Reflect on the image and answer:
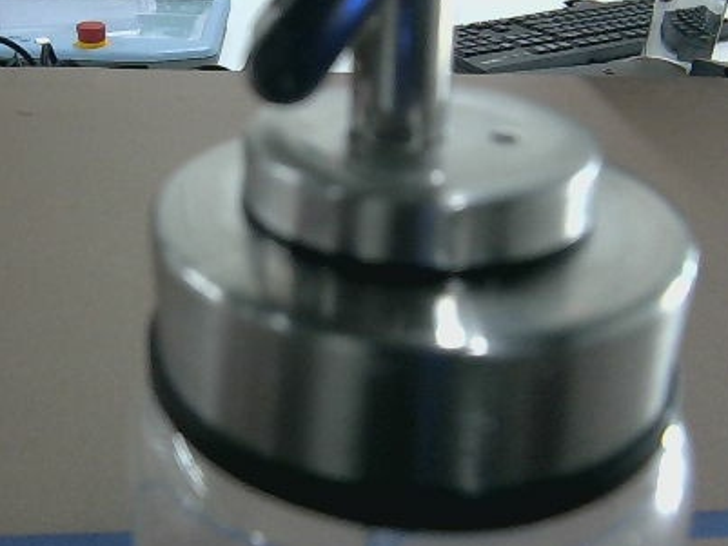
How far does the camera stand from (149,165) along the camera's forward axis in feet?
1.481

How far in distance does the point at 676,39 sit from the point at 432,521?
0.795m

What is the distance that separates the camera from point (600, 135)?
53.5 cm

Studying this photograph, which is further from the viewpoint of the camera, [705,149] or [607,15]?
[607,15]

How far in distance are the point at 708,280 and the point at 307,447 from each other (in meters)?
0.263

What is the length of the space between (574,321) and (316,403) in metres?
0.073

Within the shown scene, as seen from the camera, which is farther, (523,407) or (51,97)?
(51,97)

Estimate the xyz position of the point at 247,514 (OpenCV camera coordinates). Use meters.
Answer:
(-0.031, 0.065, 0.228)

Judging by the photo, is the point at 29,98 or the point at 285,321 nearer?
the point at 285,321

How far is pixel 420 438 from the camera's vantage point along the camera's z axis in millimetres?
206

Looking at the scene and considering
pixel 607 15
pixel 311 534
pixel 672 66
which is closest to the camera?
pixel 311 534

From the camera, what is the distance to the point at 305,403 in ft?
0.669

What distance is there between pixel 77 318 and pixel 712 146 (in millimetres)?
399

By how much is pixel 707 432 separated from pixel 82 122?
0.372 metres

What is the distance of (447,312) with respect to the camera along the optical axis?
0.208m

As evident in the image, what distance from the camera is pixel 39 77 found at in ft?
1.788

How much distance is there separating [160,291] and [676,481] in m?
0.180

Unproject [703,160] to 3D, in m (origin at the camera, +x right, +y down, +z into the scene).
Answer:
(0.201, -0.068, 0.515)

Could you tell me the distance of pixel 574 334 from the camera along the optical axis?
22.5 cm

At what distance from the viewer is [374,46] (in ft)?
0.686

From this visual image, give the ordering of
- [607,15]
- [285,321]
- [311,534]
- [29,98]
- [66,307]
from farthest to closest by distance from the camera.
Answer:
[607,15]
[29,98]
[66,307]
[311,534]
[285,321]

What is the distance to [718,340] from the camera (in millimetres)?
363

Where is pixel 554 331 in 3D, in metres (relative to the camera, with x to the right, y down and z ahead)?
(0.048, 0.015, 0.221)
